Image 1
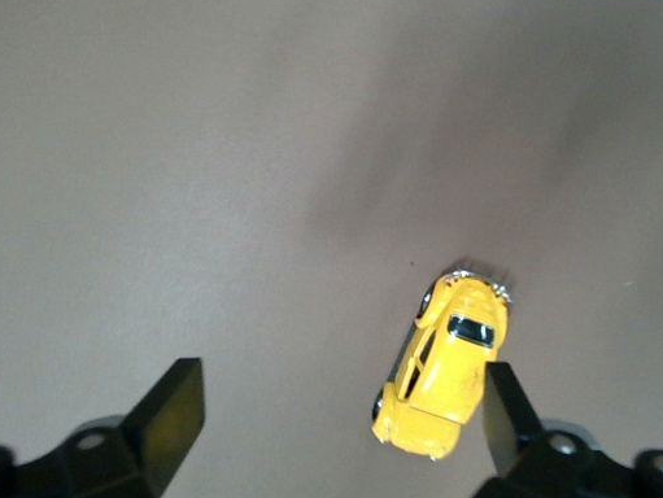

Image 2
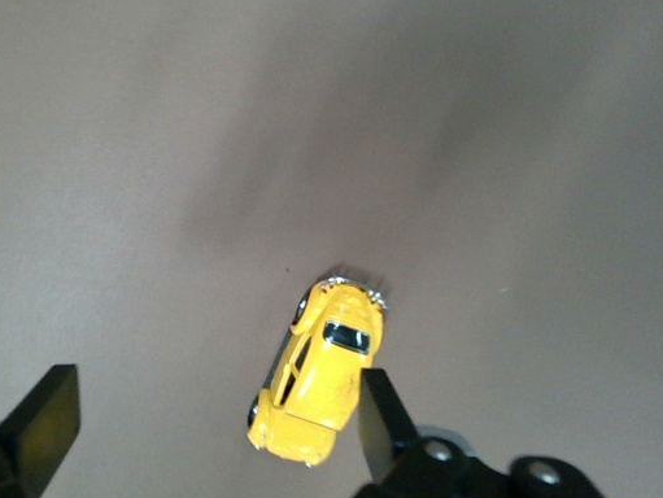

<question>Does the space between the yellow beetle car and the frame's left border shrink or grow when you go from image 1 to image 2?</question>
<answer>shrink</answer>
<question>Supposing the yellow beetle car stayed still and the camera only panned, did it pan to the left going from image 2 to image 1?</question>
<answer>yes</answer>
